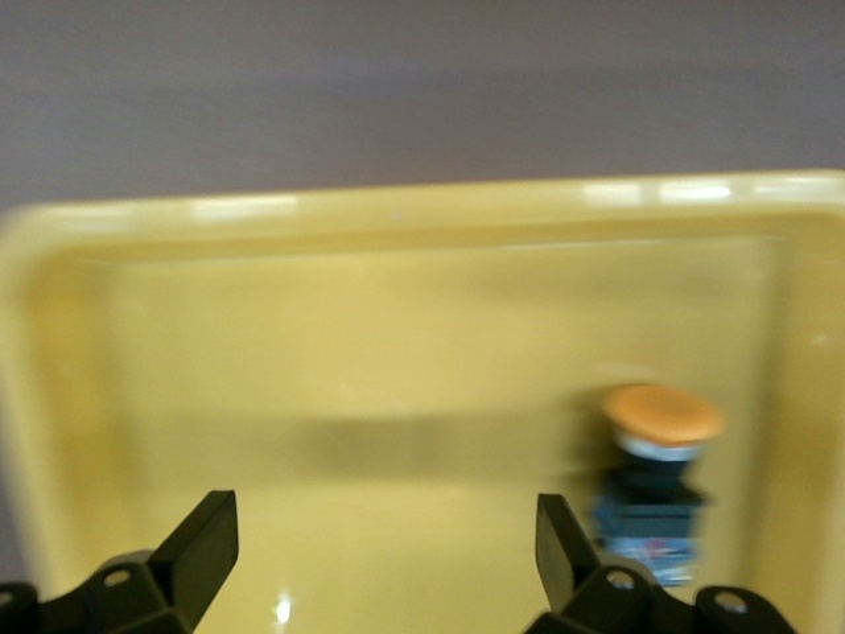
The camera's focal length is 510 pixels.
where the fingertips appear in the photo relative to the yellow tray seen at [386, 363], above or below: Below.
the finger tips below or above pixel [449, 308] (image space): Below.
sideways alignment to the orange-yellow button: 10 centimeters to the right.
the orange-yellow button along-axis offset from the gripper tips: 4 centimeters.
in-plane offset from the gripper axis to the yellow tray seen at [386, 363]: 1 centimeter to the left, 4 centimeters up.
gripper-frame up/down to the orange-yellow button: 2 centimeters up.
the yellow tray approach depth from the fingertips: 5 centimeters.
